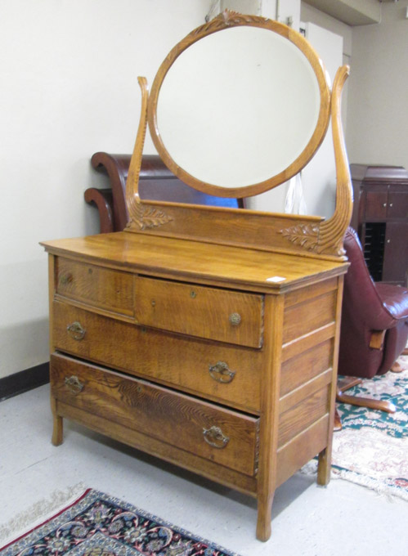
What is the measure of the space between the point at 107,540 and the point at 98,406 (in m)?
0.56

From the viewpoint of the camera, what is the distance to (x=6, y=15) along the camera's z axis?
8.82 ft

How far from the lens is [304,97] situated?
2.11 meters

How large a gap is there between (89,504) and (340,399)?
4.52 ft

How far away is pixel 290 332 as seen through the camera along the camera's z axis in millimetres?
1856

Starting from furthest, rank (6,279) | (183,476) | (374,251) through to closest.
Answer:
(374,251) > (6,279) > (183,476)

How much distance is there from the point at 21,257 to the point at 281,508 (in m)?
1.72

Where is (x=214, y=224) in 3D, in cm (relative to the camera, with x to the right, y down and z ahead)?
(4, -21, 232)

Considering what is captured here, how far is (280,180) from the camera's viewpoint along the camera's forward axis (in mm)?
2180

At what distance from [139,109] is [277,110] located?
1.40 m

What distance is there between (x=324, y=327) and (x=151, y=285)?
60cm

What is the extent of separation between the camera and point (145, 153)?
3461 mm

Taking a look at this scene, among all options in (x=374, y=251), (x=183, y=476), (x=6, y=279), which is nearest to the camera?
(x=183, y=476)

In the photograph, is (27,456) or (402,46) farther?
(402,46)

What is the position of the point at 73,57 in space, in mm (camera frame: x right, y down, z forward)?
(-662, -1116, 3018)

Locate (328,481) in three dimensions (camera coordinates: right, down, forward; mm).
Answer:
(466, 762, 2234)

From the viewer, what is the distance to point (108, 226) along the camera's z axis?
3.07 metres

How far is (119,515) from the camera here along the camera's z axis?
2.02 m

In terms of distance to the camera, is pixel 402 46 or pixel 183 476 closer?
pixel 183 476

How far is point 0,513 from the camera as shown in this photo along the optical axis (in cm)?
203

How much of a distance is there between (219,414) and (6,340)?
145 cm

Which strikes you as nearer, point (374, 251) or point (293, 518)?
point (293, 518)

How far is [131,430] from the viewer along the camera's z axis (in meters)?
2.23
